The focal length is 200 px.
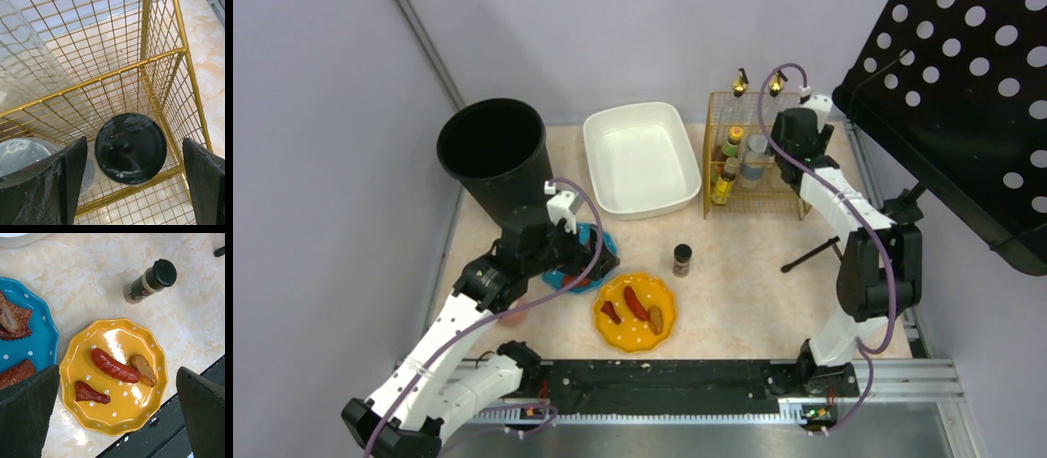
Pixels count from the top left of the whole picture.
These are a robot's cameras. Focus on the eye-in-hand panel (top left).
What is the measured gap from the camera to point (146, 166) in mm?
163

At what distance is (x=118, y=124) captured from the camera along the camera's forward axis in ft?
0.578

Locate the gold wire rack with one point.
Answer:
(166, 51)

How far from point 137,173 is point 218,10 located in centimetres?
37.2

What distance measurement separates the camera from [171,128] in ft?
0.968

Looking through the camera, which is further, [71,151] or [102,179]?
[102,179]

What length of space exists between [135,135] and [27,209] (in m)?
0.109

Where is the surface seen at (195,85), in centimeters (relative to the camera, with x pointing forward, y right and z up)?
(14.0, 6.0, 1.9)

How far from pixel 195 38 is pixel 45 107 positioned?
31.3 cm

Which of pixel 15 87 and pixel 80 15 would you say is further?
pixel 80 15

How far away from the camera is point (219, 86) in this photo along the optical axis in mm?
324

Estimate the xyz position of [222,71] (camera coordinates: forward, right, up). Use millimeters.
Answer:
(330, 191, 72)

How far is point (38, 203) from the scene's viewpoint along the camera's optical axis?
0.261 ft

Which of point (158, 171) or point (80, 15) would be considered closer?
point (158, 171)

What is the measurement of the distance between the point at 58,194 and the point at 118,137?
81 mm

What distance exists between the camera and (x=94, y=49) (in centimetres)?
36.6

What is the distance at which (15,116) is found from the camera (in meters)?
0.141

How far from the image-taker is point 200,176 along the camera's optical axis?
102 millimetres

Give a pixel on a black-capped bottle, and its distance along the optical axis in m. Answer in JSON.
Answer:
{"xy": [131, 147], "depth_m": 0.166}
